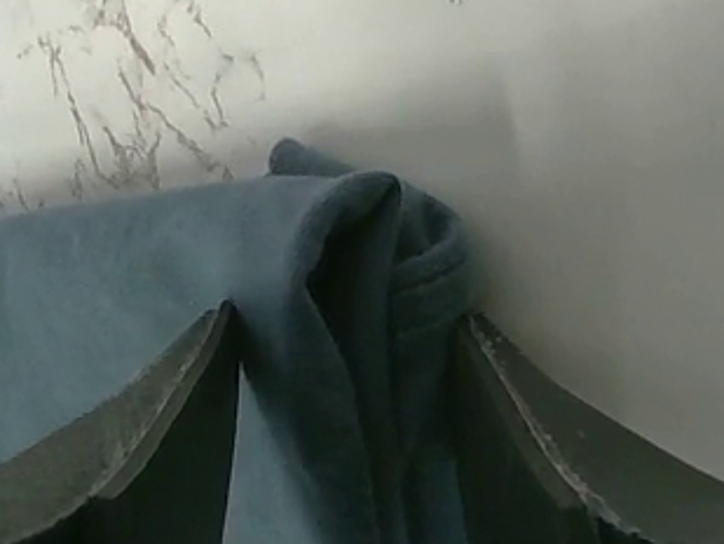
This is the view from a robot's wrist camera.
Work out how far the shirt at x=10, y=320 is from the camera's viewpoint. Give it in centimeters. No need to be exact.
20 cm.

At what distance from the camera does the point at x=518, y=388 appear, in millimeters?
109 mm.

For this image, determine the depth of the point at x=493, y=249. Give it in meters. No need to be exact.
0.15 m.

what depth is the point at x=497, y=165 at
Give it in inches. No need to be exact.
6 in.

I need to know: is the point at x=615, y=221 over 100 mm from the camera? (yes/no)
Yes.

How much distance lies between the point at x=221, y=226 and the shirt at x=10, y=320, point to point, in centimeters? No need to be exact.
7 cm.

